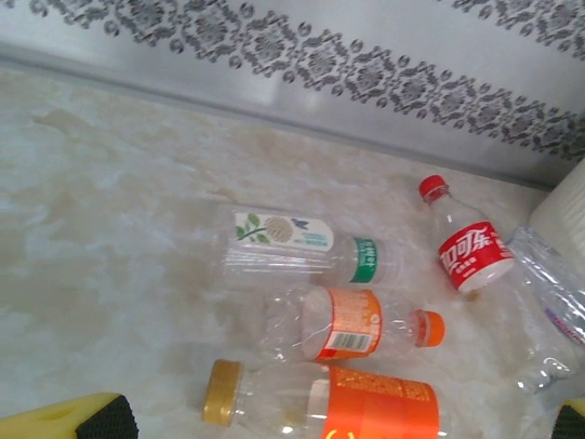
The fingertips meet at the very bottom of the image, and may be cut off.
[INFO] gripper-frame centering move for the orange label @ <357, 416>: Right: 10 mm; down: 126 mm
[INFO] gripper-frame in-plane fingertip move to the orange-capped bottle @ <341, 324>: Left: 1 mm; down: 96 mm
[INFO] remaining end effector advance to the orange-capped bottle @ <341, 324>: 178 mm
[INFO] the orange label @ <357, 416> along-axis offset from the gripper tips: 123 mm
